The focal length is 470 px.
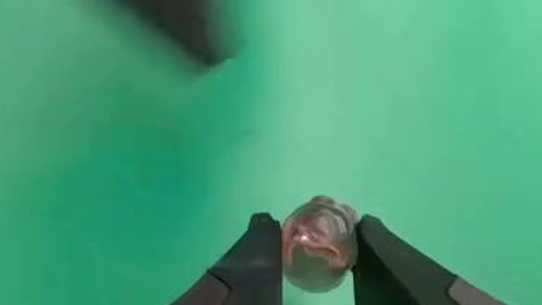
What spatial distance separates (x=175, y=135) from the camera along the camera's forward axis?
0.589 ft

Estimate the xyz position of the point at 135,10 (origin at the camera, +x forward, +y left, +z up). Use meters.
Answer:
(0.120, 0.035, 0.037)

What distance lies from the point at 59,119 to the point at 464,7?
0.638 ft

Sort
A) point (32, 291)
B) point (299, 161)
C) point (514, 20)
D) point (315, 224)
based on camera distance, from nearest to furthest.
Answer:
point (315, 224) < point (32, 291) < point (299, 161) < point (514, 20)

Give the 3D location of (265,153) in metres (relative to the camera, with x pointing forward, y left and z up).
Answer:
(0.179, 0.002, -0.001)

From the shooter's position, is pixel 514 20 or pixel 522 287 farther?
pixel 514 20

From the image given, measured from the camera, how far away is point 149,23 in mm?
122

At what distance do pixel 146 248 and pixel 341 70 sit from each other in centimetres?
11.0

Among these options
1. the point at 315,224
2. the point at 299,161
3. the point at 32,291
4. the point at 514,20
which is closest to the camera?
the point at 315,224

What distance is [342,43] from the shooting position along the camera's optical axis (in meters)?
0.211

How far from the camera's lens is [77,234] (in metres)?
0.157

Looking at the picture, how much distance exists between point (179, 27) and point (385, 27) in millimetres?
124

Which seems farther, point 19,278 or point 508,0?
point 508,0

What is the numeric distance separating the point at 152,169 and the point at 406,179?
96 mm

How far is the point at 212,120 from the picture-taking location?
0.184 meters

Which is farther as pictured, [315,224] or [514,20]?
[514,20]

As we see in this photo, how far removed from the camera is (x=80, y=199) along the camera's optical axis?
0.163m

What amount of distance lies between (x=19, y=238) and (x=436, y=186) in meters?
0.151

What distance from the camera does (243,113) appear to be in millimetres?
187

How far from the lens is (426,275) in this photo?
7.4cm

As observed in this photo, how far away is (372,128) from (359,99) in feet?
0.048

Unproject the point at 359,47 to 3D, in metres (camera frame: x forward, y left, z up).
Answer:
(0.210, -0.040, 0.047)

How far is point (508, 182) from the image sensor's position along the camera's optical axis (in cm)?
18.1
